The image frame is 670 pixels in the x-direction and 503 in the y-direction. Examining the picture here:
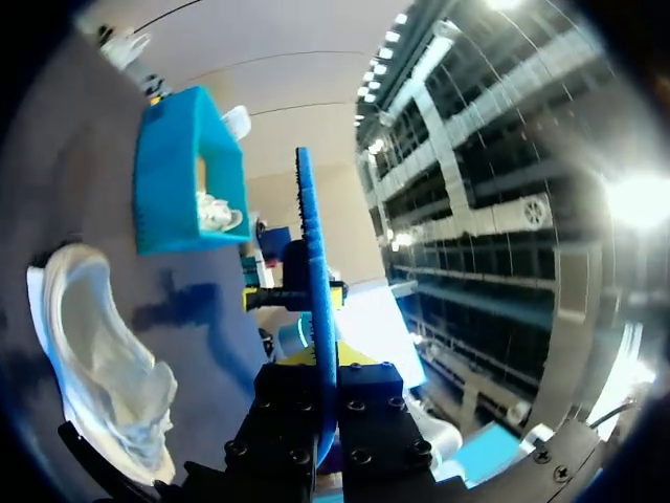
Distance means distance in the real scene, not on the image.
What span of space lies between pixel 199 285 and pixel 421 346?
8.077 meters

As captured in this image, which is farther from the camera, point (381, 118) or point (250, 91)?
point (381, 118)

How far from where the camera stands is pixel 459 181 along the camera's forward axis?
4.600 m

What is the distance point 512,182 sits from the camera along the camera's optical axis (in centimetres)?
329.5

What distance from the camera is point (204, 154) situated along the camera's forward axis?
55.0 centimetres

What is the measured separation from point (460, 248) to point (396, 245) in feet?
8.932

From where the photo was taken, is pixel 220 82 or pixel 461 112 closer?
pixel 220 82

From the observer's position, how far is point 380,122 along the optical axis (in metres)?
6.684

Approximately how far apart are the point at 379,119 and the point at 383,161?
1.584 metres

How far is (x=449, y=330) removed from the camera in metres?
5.897

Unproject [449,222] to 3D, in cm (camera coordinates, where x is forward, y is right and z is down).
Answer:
(532.9, 314.0, -92.1)

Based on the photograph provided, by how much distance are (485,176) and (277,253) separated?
189.29 inches

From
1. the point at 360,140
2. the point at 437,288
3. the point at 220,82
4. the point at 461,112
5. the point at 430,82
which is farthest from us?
the point at 360,140

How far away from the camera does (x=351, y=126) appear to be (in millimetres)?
2284

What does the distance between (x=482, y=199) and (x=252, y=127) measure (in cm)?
488.1

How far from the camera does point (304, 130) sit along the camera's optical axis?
2.232 metres

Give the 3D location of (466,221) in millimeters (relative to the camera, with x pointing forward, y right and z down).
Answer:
(4756, 3324, -879)

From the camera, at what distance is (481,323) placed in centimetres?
470.0

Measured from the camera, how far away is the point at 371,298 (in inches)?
84.08

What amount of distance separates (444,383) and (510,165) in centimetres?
689.7

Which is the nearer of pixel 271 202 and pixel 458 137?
pixel 271 202

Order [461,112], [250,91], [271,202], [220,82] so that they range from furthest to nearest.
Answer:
[461,112] → [271,202] → [250,91] → [220,82]

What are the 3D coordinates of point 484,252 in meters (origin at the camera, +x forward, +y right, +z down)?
(4.492, 3.685, -0.120)
